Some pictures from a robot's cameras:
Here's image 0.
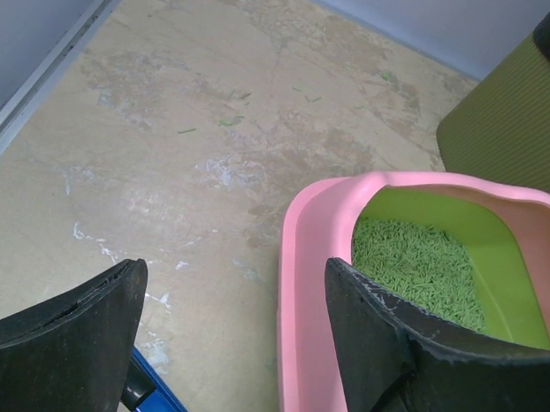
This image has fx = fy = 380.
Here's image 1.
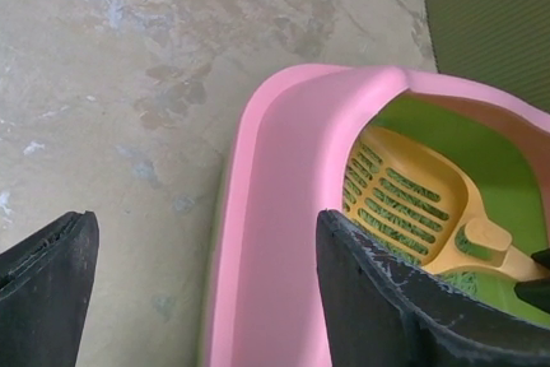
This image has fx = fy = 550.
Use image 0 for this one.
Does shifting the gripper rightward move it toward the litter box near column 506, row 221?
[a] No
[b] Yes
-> [b] Yes
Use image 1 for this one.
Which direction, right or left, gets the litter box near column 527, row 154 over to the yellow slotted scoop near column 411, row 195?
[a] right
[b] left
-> [b] left
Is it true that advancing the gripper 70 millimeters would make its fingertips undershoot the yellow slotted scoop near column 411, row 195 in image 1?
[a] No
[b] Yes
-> [b] Yes
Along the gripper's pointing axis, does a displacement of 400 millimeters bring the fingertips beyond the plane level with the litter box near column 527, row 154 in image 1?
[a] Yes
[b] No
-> [a] Yes
